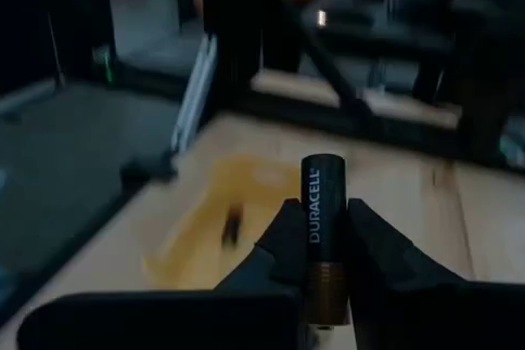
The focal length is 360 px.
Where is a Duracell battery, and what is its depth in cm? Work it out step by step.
Location: (323, 197)
Endpoints: (323, 154), (326, 324)
Size in the image = √((326 − 323)² + (324 − 154)²) = 170 px
Actual size ≈ 4.5 cm
Distance = focal length × actual size ÷ size in the image = 360 × 4.5 ÷ 170 = 9.5 cm
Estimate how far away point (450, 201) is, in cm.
40.0
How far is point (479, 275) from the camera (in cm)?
31.5
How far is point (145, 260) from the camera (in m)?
0.239
